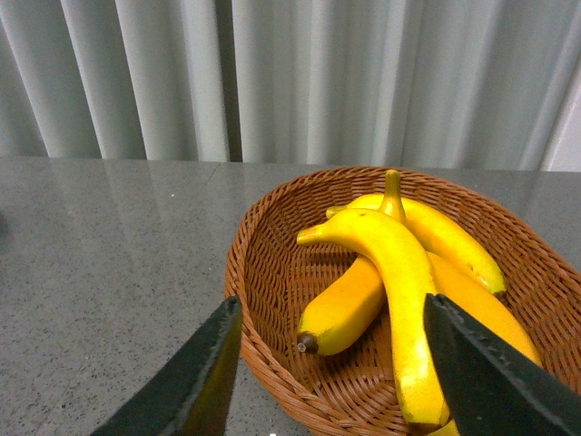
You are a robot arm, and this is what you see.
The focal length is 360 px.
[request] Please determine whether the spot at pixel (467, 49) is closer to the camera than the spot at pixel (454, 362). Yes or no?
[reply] no
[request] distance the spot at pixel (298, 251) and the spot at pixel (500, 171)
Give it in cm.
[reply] 43.4 centimeters
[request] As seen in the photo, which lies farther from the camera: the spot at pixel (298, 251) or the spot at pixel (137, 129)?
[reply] the spot at pixel (137, 129)
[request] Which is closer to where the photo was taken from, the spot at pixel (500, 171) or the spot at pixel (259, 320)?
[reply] the spot at pixel (259, 320)
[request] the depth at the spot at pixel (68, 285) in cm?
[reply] 34.5 centimeters
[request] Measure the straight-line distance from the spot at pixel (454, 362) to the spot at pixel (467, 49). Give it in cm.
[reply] 60.5 centimeters
